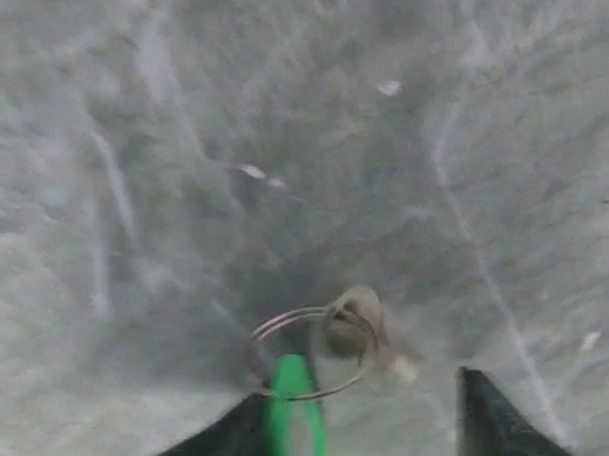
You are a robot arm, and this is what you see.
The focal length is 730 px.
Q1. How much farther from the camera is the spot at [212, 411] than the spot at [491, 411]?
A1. 4.3 centimetres

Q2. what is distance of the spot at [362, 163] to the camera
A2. 12.8 centimetres

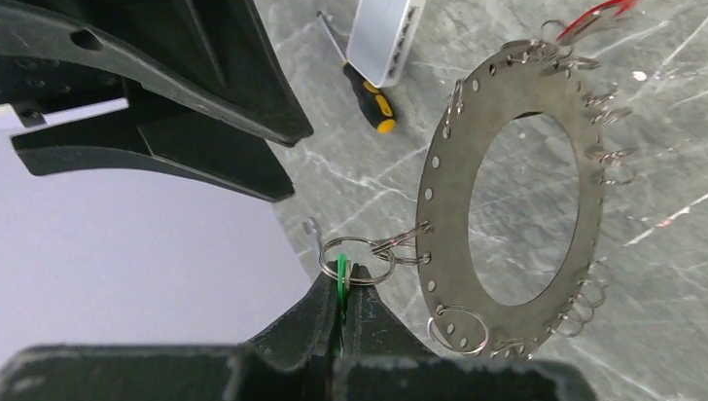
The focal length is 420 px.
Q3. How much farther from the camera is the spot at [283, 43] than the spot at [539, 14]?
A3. 32.0 centimetres

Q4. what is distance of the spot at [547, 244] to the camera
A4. 34.9 centimetres

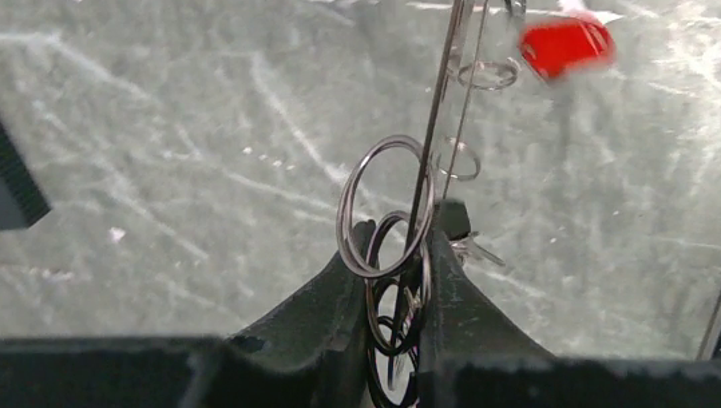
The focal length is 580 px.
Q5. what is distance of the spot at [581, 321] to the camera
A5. 40.6 centimetres

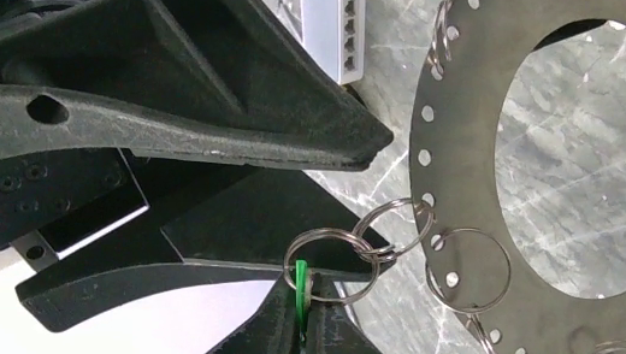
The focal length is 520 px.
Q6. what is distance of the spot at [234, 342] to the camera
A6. 9.0 centimetres

